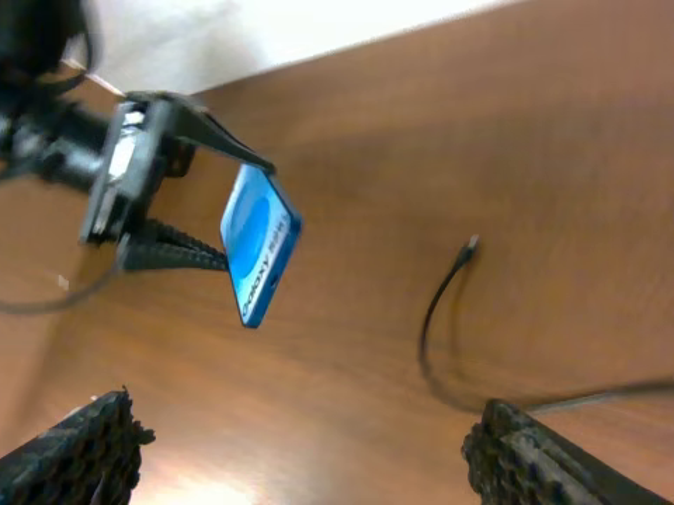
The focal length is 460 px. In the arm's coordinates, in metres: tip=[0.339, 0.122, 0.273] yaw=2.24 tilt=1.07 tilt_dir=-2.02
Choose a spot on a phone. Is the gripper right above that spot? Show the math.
Phone: pixel (261, 218)
Where the gripper would land: (587, 466)
Offset right in the image ≈ -0.114 m
Offset up in the image ≈ 0.137 m
Image right, in the arm's axes = (cos(yaw), sin(yaw)) = (cos(2.24), sin(2.24)) = (-0.620, 0.784)
Image up, in the arm's axes = (-sin(yaw), cos(yaw)) = (-0.784, -0.620)
Move = offset right * image right + offset up * image up = -0.114 * (-0.620, 0.784) + 0.137 * (-0.784, -0.620) = (-0.037, -0.174) m
New position = tip + move = (0.339, 0.122) + (-0.037, -0.174) = (0.302, -0.052) m
Length of the move = sqrt((-0.037)^2 + (-0.174)^2) = 0.178 m
Lined up (within 0.02 m)? 0.178 >= 0.02, so no
